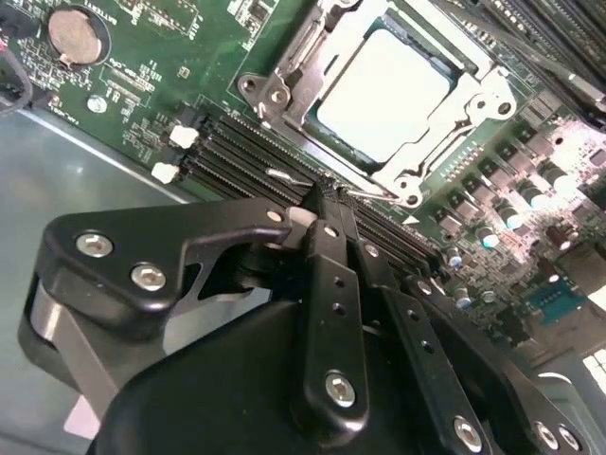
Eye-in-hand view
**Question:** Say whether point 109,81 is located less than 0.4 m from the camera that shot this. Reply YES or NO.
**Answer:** YES

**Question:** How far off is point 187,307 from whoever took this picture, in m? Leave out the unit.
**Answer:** 0.094

